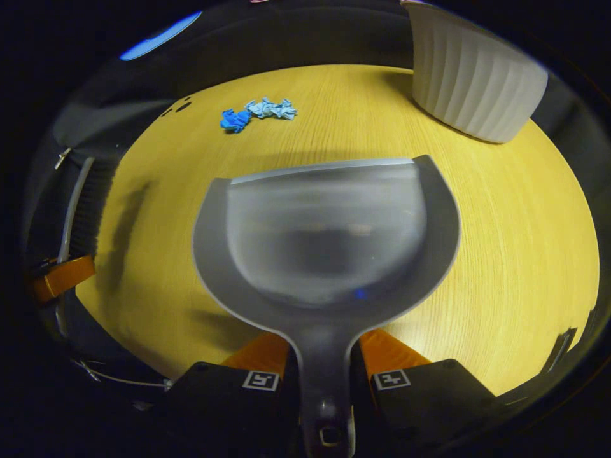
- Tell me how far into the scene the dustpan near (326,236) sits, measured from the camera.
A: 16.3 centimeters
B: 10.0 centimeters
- A
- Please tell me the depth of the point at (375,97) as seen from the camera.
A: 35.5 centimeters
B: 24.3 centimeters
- B
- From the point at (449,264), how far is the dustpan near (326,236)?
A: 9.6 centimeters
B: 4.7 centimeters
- A
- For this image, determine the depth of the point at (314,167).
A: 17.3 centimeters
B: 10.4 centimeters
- A
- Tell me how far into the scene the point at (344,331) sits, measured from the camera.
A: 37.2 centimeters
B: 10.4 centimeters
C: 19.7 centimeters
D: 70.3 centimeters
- B
